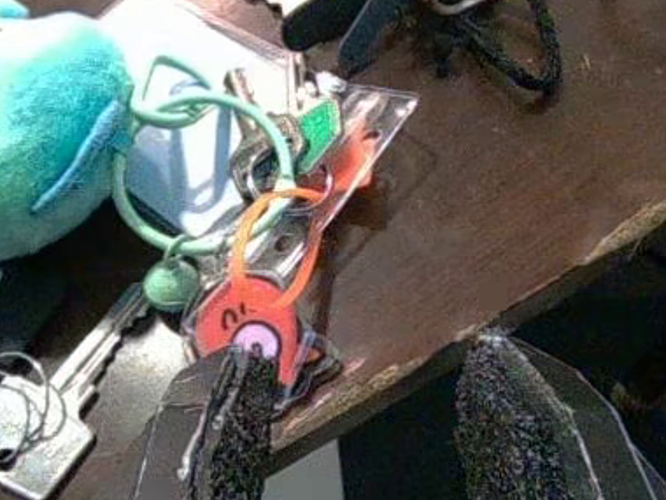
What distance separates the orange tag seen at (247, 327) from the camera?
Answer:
Close to 5.7 in.
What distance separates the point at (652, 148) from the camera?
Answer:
Close to 7.0 in.
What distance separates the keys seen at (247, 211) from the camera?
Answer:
Close to 6.3 in.
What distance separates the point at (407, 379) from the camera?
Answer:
Close to 6.2 in.
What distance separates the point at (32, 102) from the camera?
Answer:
Close to 5.7 in.
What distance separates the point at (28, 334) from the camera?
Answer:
Close to 6.2 in.
